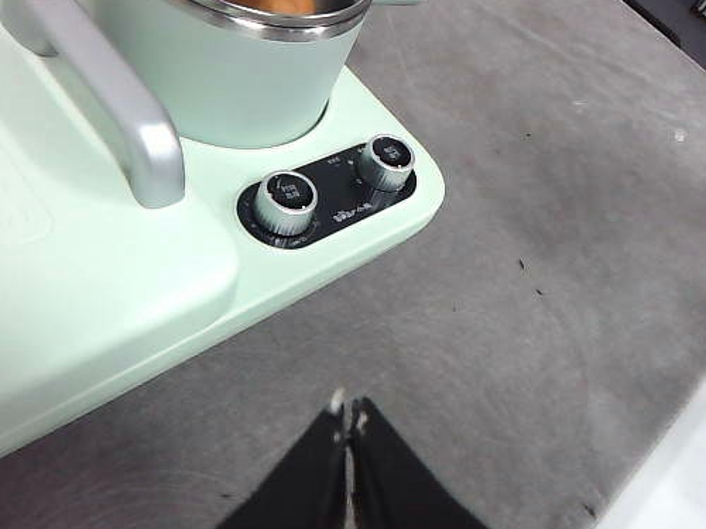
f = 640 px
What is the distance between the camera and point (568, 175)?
Around 58.5cm

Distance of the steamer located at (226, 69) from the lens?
Around 33.6cm

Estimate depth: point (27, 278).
Around 26.4cm

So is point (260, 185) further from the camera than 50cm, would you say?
No

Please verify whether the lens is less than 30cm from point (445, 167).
No

